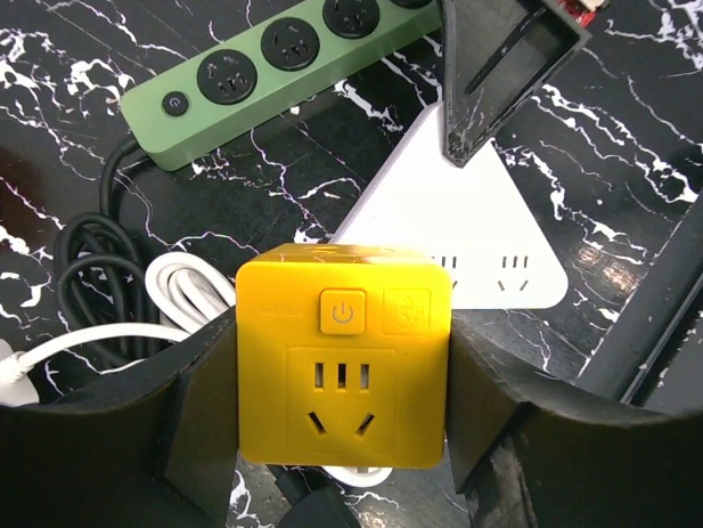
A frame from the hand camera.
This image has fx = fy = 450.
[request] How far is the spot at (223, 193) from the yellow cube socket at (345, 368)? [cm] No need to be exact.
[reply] Approximately 20 cm.
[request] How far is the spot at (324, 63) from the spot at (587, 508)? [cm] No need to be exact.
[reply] Approximately 27 cm.
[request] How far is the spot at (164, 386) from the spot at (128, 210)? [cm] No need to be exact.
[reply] Approximately 24 cm.
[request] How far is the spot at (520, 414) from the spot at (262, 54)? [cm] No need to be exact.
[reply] Approximately 27 cm.
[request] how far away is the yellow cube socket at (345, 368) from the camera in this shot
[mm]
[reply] Roughly 122 mm.
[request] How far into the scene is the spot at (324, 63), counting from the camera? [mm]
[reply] Estimated at 277 mm.
